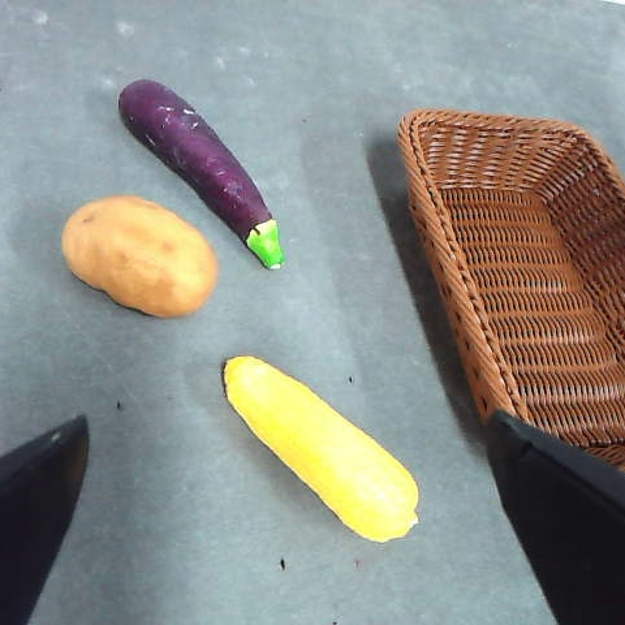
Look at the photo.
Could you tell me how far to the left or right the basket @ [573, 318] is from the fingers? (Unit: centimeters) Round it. 22 right
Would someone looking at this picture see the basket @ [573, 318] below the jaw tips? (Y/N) N
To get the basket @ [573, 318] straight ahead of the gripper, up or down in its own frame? down
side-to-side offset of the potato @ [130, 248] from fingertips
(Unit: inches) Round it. 3 left
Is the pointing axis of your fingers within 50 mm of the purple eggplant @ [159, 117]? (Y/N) N
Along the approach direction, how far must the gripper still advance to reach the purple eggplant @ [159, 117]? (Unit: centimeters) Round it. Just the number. 31
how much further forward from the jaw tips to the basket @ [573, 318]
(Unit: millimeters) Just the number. 316
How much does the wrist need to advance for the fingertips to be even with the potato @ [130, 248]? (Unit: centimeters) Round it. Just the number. 20
